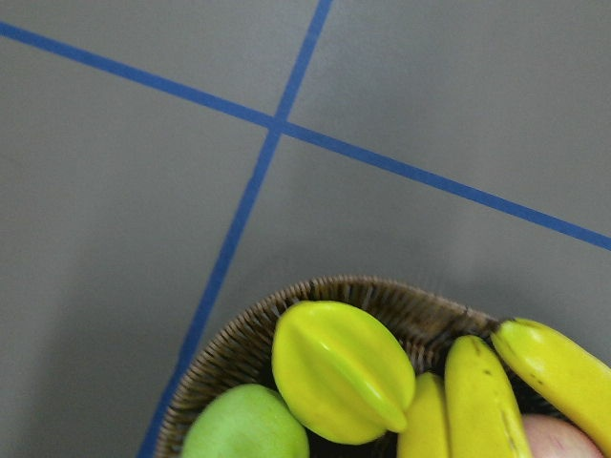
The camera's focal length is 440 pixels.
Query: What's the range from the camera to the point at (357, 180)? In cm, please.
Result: 33.4 cm.
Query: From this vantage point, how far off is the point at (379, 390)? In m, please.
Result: 0.231 m.
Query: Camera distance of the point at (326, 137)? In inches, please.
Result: 13.2 in.
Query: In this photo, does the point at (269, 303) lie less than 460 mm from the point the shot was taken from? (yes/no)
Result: Yes.
